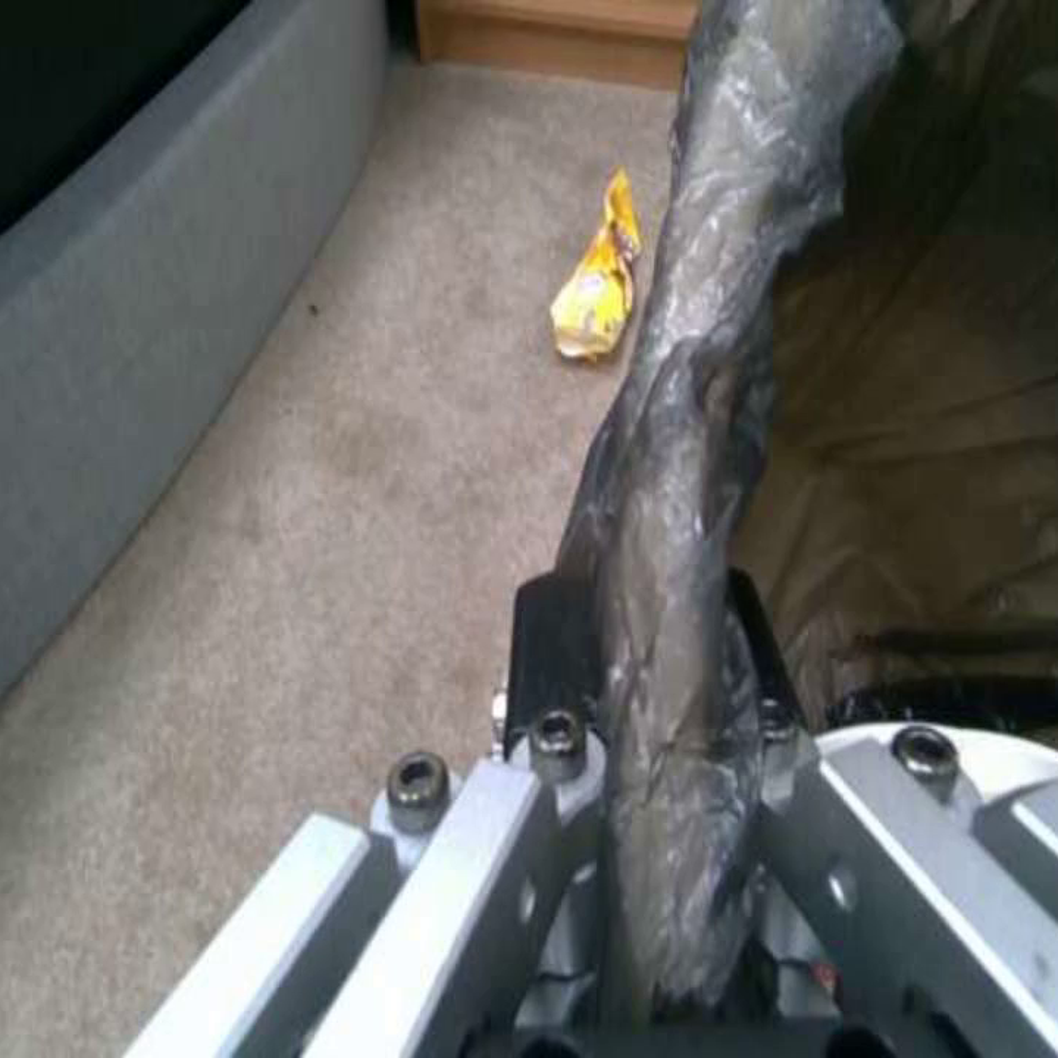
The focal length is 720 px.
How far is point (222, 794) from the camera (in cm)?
48.0
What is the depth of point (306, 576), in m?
0.57
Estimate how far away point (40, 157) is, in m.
0.45
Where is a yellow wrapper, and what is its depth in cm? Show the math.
Pixel: (592, 303)
Edge pixels: (569, 357), (635, 215)
Apparent span = √((635 - 569)² + (357 - 215)²) = 157 px
Physical span ≈ 15.9 cm
Distance from the camera = focal length × physical span / apparent span = 720 × 15.9 / 157 = 72.9 cm
